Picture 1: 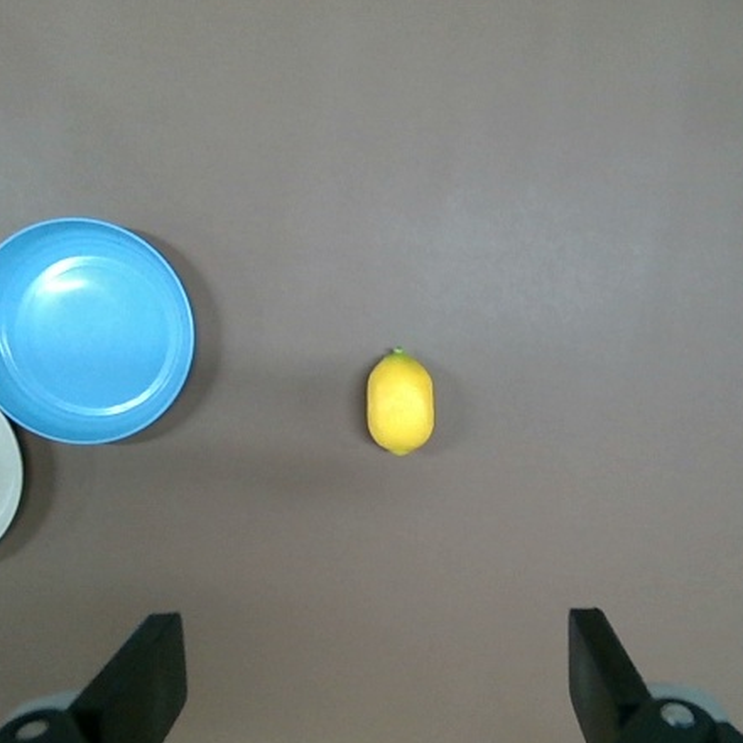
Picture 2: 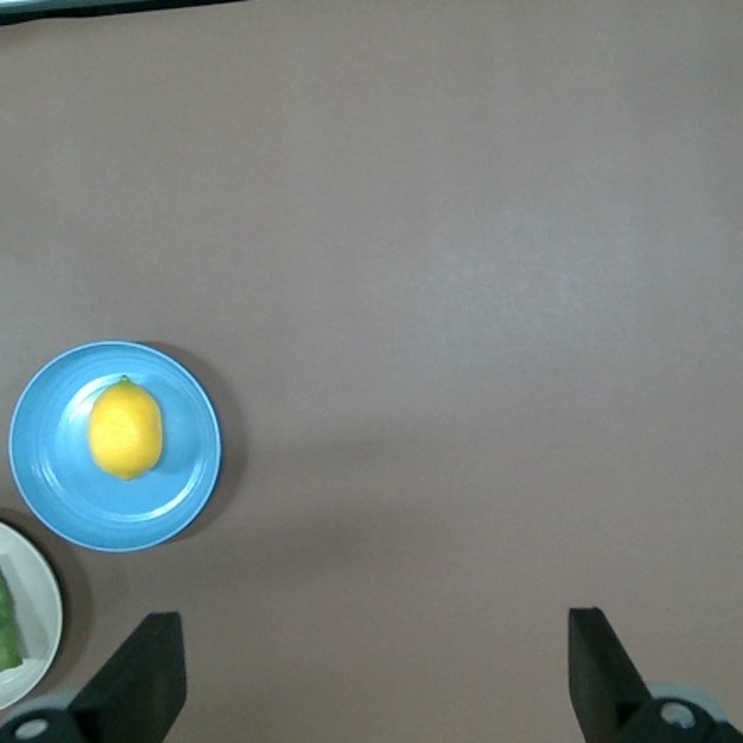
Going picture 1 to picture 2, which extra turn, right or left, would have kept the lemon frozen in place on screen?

left

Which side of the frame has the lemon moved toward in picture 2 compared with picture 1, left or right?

left

